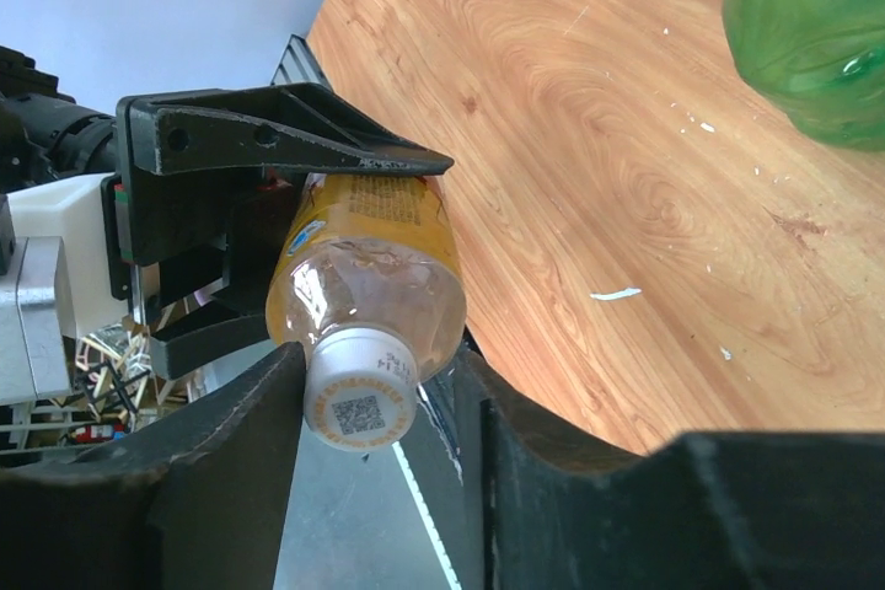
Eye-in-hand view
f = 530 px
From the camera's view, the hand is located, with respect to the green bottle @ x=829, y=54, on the left.
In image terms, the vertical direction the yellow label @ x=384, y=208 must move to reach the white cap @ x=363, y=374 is down.
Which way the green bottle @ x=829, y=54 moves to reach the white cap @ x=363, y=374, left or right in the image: left.
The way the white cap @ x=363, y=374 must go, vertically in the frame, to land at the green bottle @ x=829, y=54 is up.
